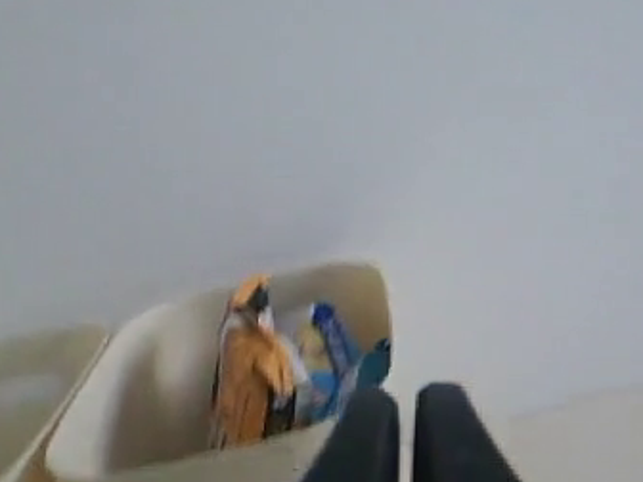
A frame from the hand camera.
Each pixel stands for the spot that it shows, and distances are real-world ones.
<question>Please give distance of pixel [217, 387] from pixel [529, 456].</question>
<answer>distance from pixel [217, 387] to pixel [529, 456] is roughly 234 mm</answer>
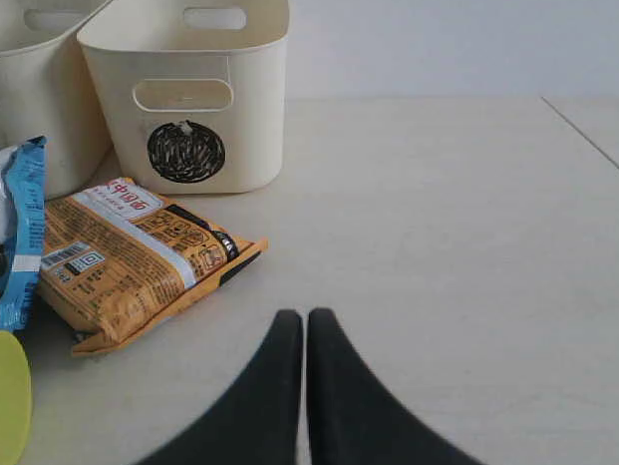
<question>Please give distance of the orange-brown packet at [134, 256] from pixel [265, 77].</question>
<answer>distance from the orange-brown packet at [134, 256] to pixel [265, 77] is roughly 186 mm</answer>
